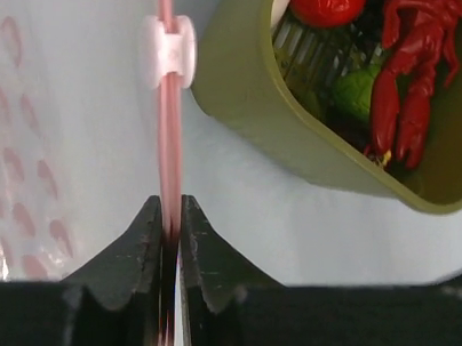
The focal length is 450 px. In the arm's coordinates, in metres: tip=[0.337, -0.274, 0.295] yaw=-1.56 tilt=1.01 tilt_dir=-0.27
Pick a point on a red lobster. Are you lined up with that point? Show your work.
Red lobster: pixel (435, 6)
Going straight down, the gripper lands at: (43, 182)
Gap right in the picture ≈ 0.342 m
Gap up in the picture ≈ 0.165 m
Picture right, in the arm's axes = (cos(yaw), sin(yaw)) = (cos(-1.56), sin(-1.56)) = (0.011, -1.000)
Picture up, in the arm's axes = (-sin(yaw), cos(yaw)) = (1.000, 0.011)
Move = gap right × picture right + gap up × picture up = 0.342 × (0.011, -1.000) + 0.165 × (1.000, 0.011) = (0.169, -0.340) m
New position = tip + move = (0.337, -0.274) + (0.169, -0.340) = (0.506, -0.614) m
Distance to move = √(0.169² + (-0.340)²) = 0.380 m
Lined up (within 0.02 m)? 0.380 ≥ 0.02, so no
